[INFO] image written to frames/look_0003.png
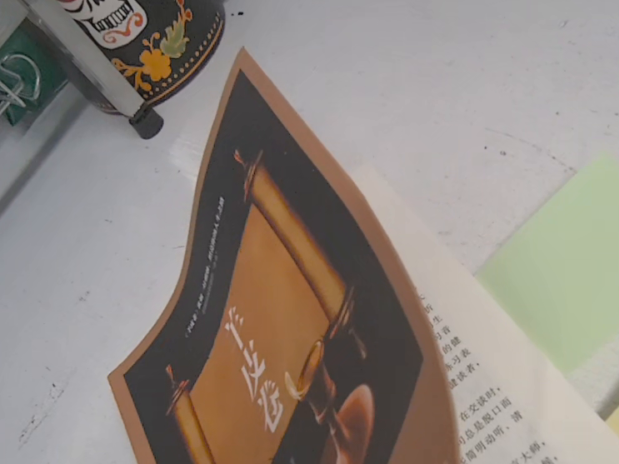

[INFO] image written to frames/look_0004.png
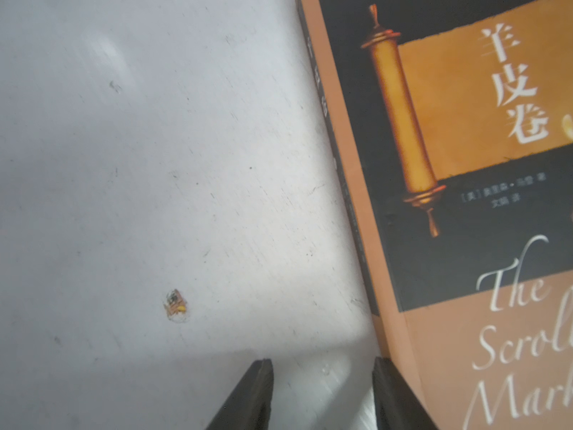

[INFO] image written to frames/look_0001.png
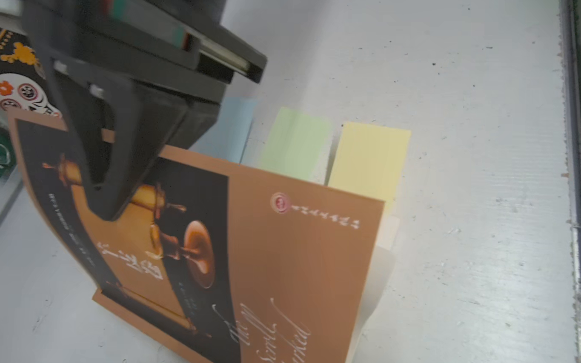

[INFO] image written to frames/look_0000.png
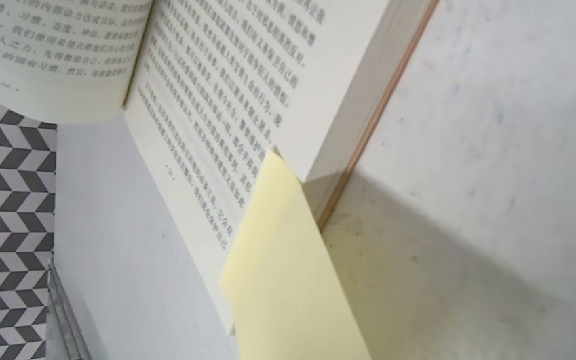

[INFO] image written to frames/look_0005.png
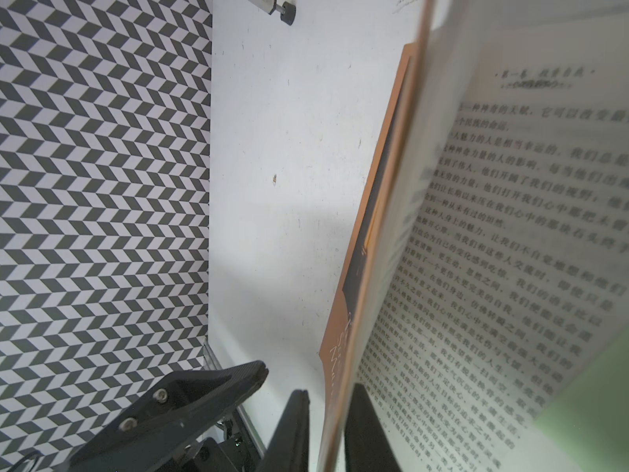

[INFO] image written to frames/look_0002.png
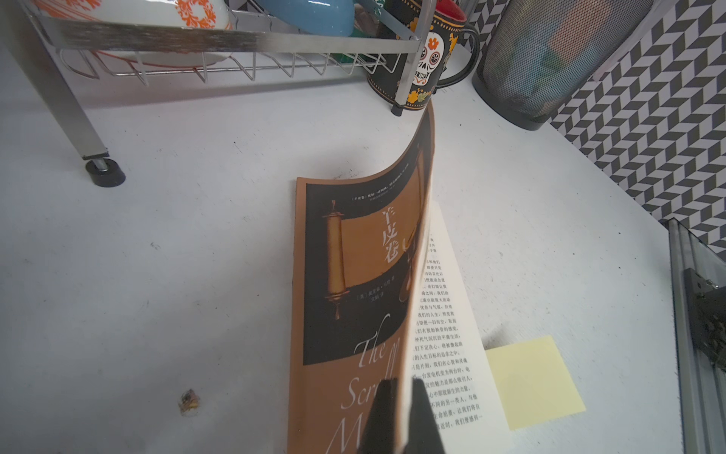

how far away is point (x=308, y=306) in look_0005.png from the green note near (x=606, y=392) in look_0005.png Roughly 190 millimetres in a straight line.
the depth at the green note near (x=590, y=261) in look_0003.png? Looks like 192 millimetres.
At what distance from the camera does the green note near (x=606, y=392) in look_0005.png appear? Estimated at 96 millimetres.
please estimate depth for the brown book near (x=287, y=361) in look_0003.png That's 190 millimetres.
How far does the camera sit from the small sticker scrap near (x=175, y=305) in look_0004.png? 99 millimetres, roughly.
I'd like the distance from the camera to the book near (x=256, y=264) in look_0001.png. The camera is 120 millimetres from the book near (x=256, y=264) in look_0001.png.
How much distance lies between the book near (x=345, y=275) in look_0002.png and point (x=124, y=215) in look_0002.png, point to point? Around 153 millimetres, point to point.
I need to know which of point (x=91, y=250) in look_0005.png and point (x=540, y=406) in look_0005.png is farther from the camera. Point (x=91, y=250) in look_0005.png, by depth.
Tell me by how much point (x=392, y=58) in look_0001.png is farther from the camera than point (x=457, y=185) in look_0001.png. Roughly 68 millimetres.
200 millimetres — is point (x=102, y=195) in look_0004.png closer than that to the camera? Yes.
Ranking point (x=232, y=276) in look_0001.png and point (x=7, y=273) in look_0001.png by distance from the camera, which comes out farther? It's point (x=7, y=273) in look_0001.png.
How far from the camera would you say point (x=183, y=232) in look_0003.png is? About 287 millimetres from the camera.
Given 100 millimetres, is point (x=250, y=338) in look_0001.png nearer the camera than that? No.
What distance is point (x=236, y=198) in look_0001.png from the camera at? Approximately 113 millimetres.
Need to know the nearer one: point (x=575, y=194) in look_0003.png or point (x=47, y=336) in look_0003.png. Point (x=575, y=194) in look_0003.png sits closer.
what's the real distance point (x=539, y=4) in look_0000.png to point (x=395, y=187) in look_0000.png I get 43 millimetres.
